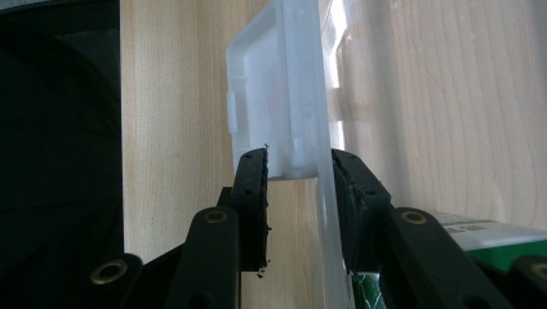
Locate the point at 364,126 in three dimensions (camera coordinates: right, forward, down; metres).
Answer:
(0.059, 0.181, -0.018)

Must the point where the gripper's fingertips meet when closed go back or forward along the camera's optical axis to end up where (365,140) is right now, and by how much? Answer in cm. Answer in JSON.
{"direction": "forward", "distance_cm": 6.8}

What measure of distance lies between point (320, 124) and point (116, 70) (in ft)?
0.896

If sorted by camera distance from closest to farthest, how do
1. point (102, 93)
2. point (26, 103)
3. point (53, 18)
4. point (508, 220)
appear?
point (508, 220)
point (26, 103)
point (102, 93)
point (53, 18)

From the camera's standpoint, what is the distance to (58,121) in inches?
8.29

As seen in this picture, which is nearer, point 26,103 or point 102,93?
point 26,103

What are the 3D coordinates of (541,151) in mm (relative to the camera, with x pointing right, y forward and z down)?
(173, 179, -2)

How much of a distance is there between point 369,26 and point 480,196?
0.132 metres

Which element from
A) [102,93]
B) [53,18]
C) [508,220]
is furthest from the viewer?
[53,18]

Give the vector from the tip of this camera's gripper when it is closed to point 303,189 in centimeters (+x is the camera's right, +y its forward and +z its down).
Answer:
(1.1, 6.5, 1.6)

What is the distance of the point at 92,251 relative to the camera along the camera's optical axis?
22.5 cm

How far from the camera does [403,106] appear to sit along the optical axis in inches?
7.20

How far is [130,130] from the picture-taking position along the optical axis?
183 mm

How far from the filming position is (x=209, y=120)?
0.183 metres

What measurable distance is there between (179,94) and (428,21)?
0.175 meters

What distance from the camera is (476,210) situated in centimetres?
17.6

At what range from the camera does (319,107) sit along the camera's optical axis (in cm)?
7.2

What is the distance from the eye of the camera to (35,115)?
20.2 centimetres

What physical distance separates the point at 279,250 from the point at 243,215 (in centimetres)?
10.7

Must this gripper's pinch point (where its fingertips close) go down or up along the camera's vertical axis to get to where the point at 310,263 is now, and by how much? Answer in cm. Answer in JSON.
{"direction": "down", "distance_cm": 6.1}

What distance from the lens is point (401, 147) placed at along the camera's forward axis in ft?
0.590

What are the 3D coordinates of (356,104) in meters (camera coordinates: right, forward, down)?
(0.055, 0.183, -0.032)

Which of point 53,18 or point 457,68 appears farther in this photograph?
point 53,18

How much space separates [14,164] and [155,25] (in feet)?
0.450

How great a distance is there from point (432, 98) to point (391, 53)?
1.59 inches

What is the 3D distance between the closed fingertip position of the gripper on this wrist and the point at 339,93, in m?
0.092
